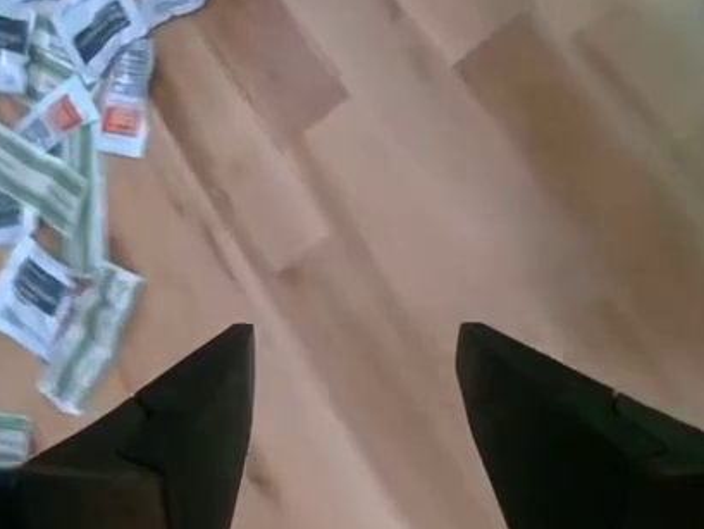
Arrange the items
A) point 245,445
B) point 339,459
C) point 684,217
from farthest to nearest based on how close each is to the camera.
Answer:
point 339,459 > point 684,217 > point 245,445

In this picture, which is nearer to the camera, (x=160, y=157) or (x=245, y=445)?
(x=245, y=445)

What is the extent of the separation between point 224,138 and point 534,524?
240 millimetres

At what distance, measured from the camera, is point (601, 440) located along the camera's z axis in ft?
0.21

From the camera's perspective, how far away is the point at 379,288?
25.5 centimetres

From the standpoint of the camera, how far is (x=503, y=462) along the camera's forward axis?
0.295 feet

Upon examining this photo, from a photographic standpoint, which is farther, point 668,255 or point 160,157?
point 160,157

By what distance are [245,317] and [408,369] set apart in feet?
0.27

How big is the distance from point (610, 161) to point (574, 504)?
19.4 cm

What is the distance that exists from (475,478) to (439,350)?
54 mm

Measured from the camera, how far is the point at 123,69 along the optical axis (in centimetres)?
29.5

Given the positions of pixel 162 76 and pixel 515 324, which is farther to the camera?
pixel 162 76

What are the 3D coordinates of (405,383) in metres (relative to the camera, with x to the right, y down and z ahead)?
(0.023, 0.052, 0.250)

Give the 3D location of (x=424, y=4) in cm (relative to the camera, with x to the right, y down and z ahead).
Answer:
(3.3, -12.1, 25.6)

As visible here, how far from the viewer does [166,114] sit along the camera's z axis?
0.946 ft

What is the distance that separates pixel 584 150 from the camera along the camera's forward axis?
0.775 ft

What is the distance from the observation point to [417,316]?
0.25 metres

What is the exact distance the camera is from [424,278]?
0.25 metres

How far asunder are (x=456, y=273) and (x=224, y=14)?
17.9 centimetres

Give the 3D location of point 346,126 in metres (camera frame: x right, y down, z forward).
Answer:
(-0.003, -0.066, 0.263)

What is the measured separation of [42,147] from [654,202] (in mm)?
311

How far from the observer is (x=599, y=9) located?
237 mm

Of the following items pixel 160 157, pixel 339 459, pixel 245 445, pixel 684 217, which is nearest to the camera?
pixel 245 445
